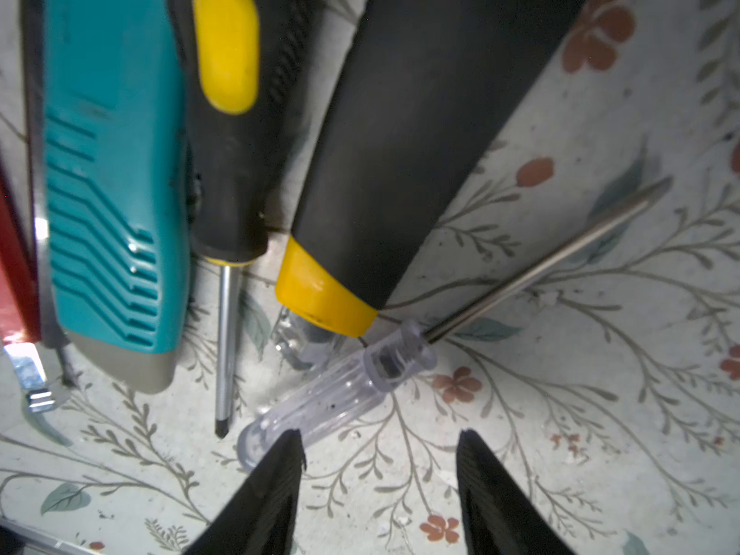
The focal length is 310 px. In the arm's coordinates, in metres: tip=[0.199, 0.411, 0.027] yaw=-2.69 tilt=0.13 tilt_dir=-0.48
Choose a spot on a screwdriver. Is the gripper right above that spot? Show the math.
Screwdriver: pixel (241, 41)
Spot straight below the gripper: (381, 403)
Offset right in the picture ≈ -0.024 m
Offset up in the picture ≈ 0.096 m
Picture right, in the arm's axes = (cos(yaw), sin(yaw)) = (cos(-2.69), sin(-2.69)) = (-0.900, -0.436)
Picture up, in the arm's axes = (-sin(yaw), cos(yaw)) = (0.436, -0.900)
Move = offset right × picture right + offset up × picture up = -0.024 × (-0.900, -0.436) + 0.096 × (0.436, -0.900) = (0.063, -0.076) m
Target = tip + move = (0.199, 0.411) + (0.063, -0.076) = (0.262, 0.335) m
Distance to move = √(0.063² + (-0.076)²) = 0.099 m
Lined up (within 0.02 m)? 0.099 ≥ 0.02, so no
